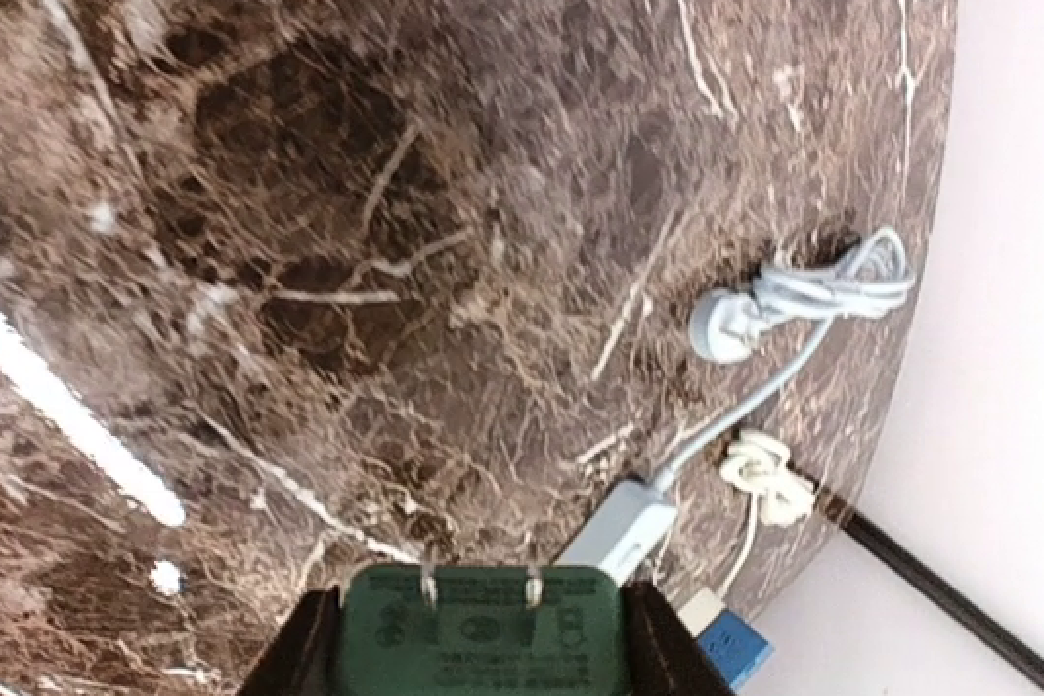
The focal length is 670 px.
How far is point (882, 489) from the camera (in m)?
0.801
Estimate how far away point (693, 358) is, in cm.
34.7
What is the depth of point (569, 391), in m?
0.300
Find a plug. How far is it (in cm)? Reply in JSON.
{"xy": [724, 317], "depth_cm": 31.3}
